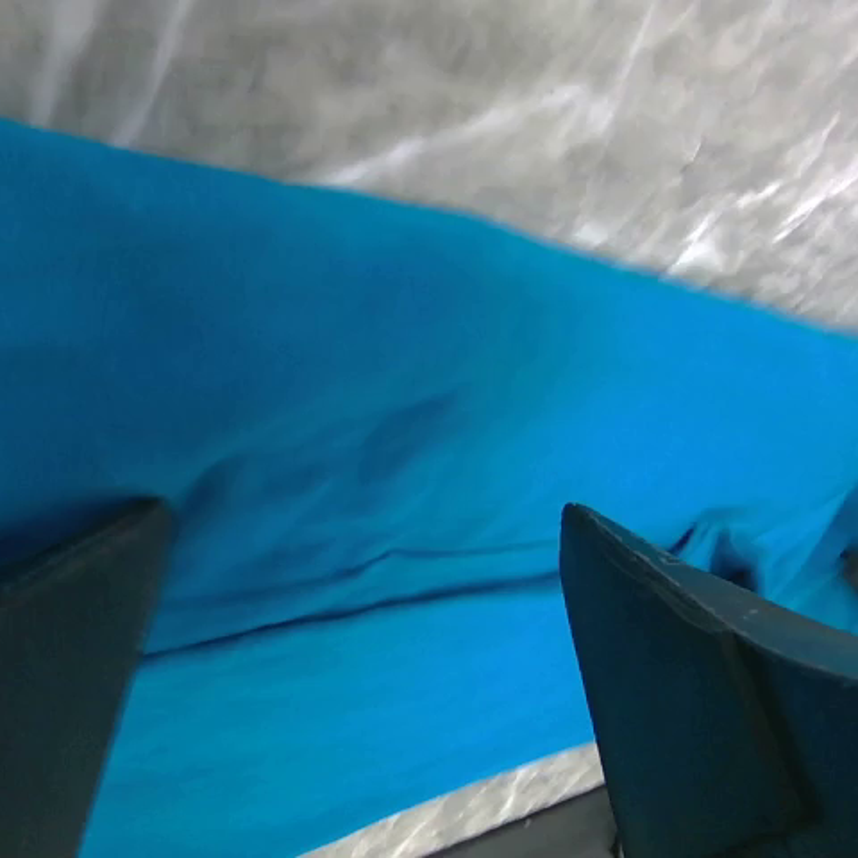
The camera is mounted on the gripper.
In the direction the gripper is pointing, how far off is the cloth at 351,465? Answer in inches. 0.8
